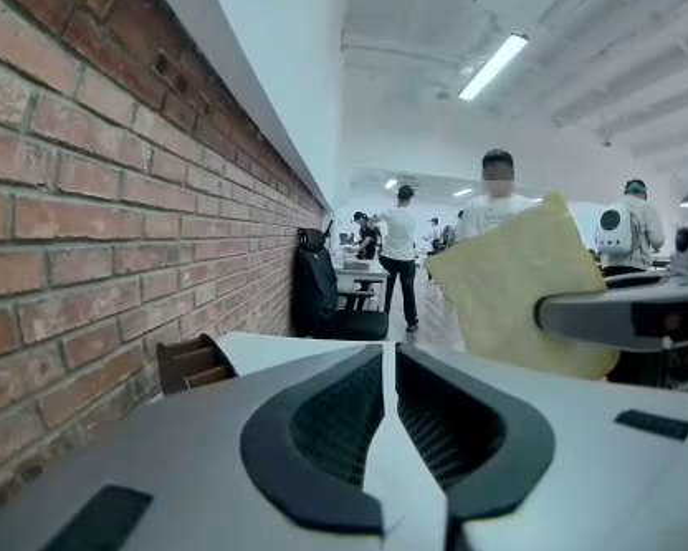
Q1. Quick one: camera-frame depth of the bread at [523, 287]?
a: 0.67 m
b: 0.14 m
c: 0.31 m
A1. b: 0.14 m

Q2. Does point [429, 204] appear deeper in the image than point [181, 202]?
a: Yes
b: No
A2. a: Yes

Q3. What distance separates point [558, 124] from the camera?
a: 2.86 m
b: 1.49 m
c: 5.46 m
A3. a: 2.86 m

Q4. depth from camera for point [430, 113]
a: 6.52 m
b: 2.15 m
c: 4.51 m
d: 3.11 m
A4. d: 3.11 m

